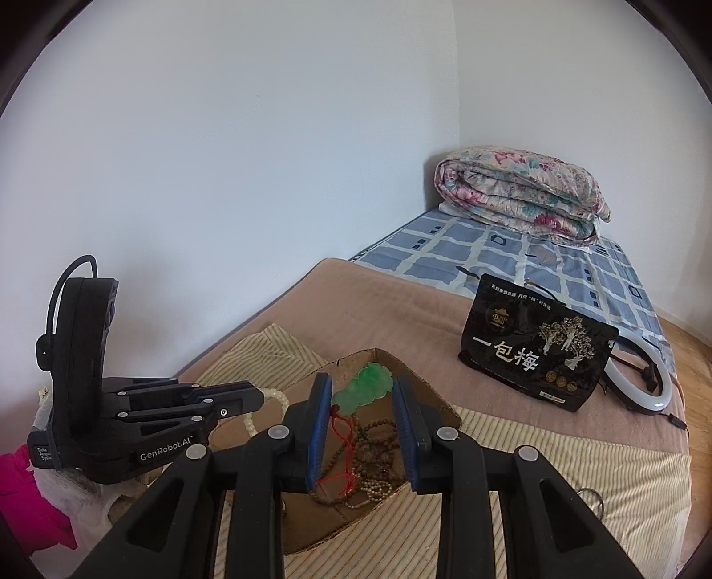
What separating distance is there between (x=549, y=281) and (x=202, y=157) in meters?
0.870

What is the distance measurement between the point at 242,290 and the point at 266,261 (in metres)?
0.079

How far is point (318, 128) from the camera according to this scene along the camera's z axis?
51.1 cm

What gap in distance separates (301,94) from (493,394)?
0.661 m

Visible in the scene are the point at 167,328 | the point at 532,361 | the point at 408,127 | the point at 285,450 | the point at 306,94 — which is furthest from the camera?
the point at 408,127

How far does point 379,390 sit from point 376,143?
2.522 ft

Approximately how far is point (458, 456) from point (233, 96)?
0.536 meters

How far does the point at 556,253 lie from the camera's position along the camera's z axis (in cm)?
79.1

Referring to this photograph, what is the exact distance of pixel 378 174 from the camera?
2.486ft

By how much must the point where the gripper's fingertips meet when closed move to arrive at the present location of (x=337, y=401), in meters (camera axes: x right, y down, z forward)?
(-0.011, 0.009, 0.000)

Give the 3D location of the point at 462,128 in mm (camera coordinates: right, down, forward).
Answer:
(575, -994, 1192)

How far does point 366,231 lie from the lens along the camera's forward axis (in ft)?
2.665

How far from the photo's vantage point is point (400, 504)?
254mm

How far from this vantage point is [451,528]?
0.041m

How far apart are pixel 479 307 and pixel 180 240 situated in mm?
484

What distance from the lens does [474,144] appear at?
1.208 m

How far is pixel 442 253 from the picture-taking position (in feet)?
2.547

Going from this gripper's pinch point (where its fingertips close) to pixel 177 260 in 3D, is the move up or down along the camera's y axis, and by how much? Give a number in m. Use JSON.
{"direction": "up", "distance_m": 0.117}

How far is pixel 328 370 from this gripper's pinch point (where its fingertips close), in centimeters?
22.9

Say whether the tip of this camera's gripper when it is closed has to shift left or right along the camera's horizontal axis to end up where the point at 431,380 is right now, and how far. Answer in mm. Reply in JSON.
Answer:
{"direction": "right", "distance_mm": 113}

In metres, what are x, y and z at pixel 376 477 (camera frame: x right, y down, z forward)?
(0.022, 0.196, 0.279)

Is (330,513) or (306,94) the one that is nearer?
(330,513)

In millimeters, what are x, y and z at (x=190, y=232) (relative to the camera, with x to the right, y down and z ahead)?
(-275, -127, 380)

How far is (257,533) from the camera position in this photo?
0.127 ft

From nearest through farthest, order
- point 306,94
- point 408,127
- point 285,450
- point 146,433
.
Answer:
1. point 285,450
2. point 146,433
3. point 306,94
4. point 408,127

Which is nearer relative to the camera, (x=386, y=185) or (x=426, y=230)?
(x=386, y=185)

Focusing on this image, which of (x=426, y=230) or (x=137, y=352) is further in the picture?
(x=426, y=230)
